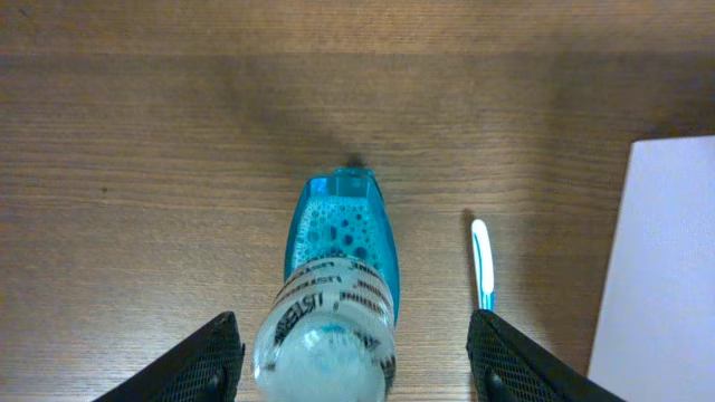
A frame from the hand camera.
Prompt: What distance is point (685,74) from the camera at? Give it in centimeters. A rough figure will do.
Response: 23 centimeters

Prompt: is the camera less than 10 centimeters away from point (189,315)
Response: nope

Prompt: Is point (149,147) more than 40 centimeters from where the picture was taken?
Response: nope

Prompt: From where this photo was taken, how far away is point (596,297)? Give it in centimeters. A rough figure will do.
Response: 25 centimeters

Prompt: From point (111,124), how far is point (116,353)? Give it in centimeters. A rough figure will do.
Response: 17 centimeters

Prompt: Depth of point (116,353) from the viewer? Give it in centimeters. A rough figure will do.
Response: 27 centimeters

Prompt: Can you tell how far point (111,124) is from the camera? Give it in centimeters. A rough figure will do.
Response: 25 centimeters

